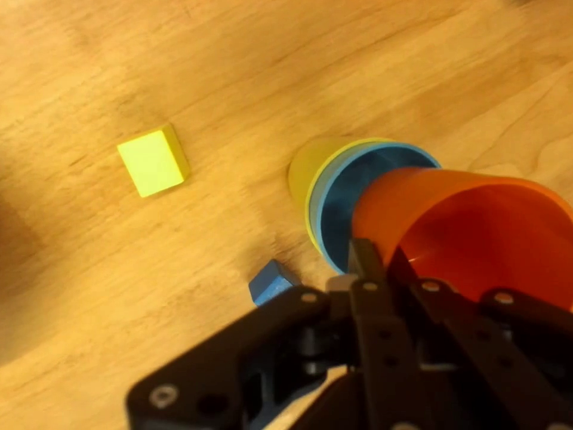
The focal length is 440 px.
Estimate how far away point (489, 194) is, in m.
0.196
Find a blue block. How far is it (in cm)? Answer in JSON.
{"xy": [274, 279], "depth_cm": 31.0}
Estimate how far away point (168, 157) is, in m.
0.265
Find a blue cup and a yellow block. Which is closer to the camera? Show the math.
Blue cup: pixel (372, 159), depth ≈ 23.1 cm
Yellow block: pixel (151, 153), depth ≈ 26.2 cm
Compare the depths: 23.1 < 26.2
Closer: blue cup
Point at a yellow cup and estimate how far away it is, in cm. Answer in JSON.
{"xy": [303, 181], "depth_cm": 25.8}
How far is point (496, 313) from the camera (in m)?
0.117
